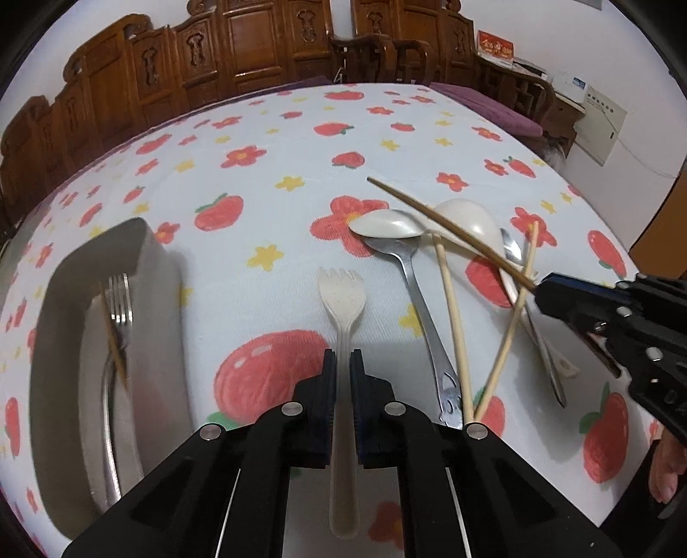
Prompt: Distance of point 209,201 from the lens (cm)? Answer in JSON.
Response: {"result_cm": 22.6}

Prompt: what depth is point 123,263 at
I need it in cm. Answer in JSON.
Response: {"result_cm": 13.9}

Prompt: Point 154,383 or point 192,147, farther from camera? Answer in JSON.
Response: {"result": "point 192,147"}

